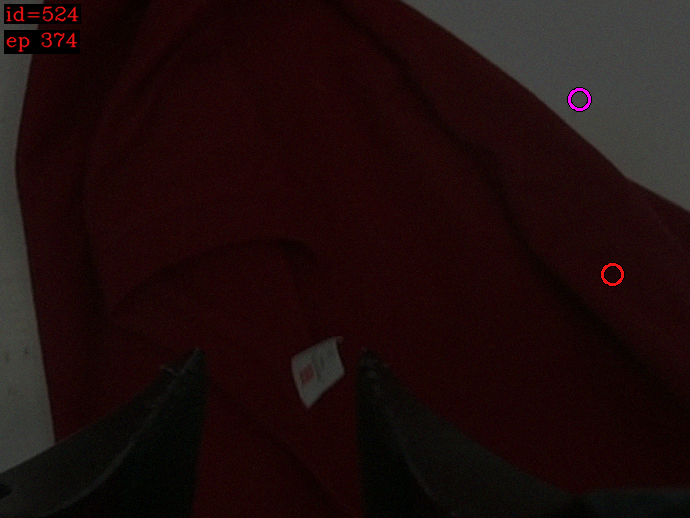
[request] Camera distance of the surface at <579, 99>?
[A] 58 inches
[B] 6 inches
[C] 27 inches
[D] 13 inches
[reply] D
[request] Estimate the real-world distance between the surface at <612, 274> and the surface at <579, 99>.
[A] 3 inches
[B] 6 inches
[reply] A
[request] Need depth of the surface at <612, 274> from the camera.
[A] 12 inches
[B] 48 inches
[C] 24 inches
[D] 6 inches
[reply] A
